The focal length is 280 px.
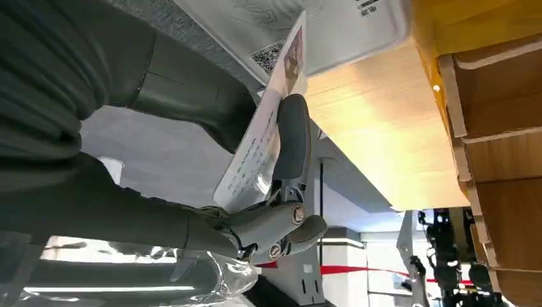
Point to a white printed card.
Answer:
[252, 159]

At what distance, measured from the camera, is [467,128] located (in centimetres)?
10.4

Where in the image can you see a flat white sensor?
(332, 26)
